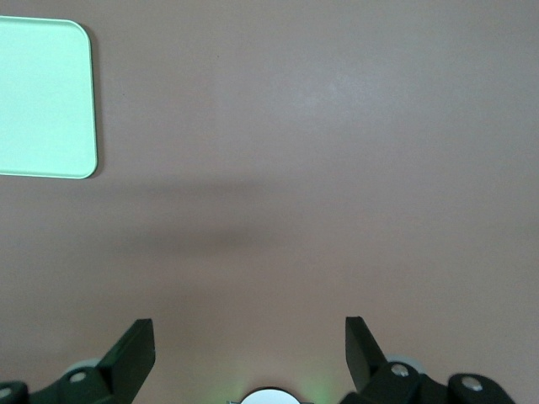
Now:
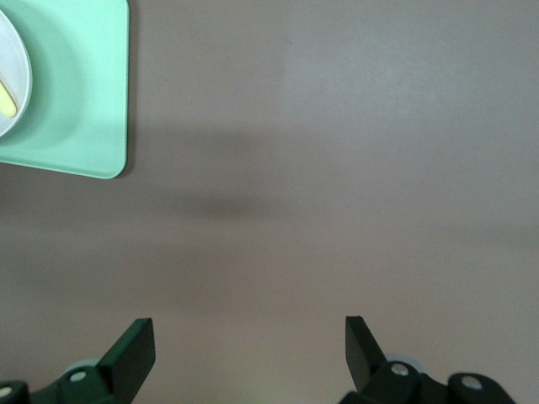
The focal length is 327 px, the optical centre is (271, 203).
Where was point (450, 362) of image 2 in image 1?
[387, 305]
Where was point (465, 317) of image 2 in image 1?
[391, 263]
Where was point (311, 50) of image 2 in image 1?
[233, 59]
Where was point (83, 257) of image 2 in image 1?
[66, 250]
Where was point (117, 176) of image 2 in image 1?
[91, 176]
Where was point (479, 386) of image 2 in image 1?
on the gripper
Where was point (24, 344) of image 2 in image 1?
[17, 341]
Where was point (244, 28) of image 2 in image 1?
[180, 47]
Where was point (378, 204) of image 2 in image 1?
[304, 175]
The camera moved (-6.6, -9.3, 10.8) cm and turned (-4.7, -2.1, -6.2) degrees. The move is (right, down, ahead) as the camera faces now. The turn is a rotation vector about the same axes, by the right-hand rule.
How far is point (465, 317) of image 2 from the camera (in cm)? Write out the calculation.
In image 1: (391, 263)
Lens distortion: small
Without the rotation = (391, 263) rotated by (4.7, 2.1, 6.2) degrees = (397, 250)
Shift in x = 397 - 465 = -68 px
Pixels from centre = 397 - 271 = 126 px
Depth = (focal length * move right - pixels from centre * move ahead) / shift = (327 * (-6.6) - 126 * 10.8) / (-68) = (-2158.2 - 1360.8) / (-68) = -3519 / (-68) = 51.8 cm
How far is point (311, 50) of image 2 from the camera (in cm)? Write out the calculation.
In image 1: (233, 59)
Lens distortion: small
Without the rotation = (233, 59) rotated by (4.7, 2.1, 6.2) degrees = (262, 23)
Shift in x = 262 - 311 = -49 px
Pixels from centre = 262 - 271 = -9 px
Depth = (focal length * move right - pixels from centre * move ahead) / shift = (327 * (-6.6) - (-9) * 10.8) / (-49) = (-2158.2 - (-97.2)) / (-49) = -2061 / (-49) = 42.1 cm
